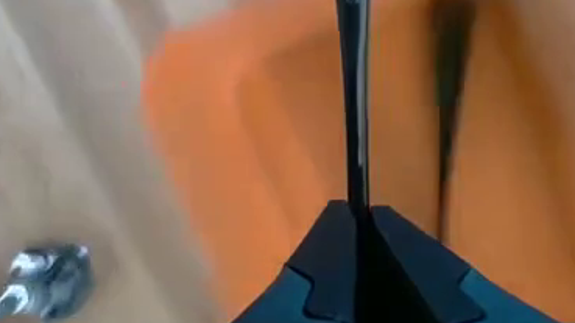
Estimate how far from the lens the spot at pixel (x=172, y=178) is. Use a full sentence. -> The spot at pixel (x=172, y=178) sits 22.0 centimetres from the camera.
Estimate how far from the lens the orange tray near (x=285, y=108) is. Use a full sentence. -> The orange tray near (x=285, y=108) sits 20.9 centimetres from the camera.
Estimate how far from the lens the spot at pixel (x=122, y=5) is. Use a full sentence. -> The spot at pixel (x=122, y=5) sits 20.9 centimetres from the camera.
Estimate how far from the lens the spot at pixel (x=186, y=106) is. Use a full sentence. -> The spot at pixel (x=186, y=106) sits 21.4 centimetres from the camera.
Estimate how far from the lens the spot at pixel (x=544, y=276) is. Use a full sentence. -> The spot at pixel (x=544, y=276) sits 20.5 centimetres from the camera.
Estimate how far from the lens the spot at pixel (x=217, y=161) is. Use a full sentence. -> The spot at pixel (x=217, y=161) sits 21.6 centimetres from the camera.
